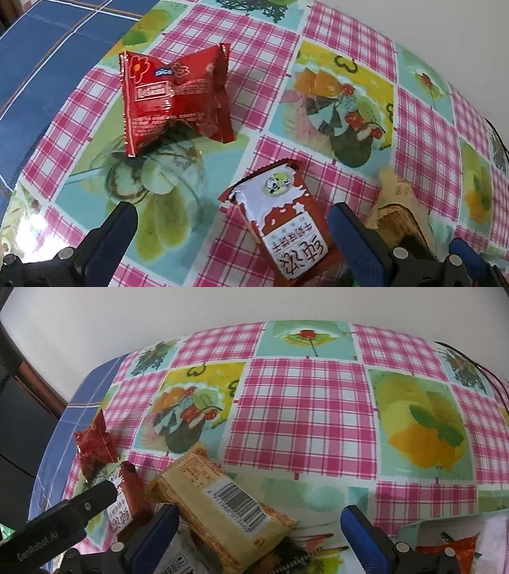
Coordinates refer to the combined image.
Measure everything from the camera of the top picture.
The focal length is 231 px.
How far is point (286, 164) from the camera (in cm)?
13.8
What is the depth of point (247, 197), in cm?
12.6
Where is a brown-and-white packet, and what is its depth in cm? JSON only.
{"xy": [285, 230], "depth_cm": 12.0}
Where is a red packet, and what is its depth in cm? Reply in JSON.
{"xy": [173, 98], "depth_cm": 12.7}
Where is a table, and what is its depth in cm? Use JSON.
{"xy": [56, 60], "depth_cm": 18.9}
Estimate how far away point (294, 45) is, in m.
0.207
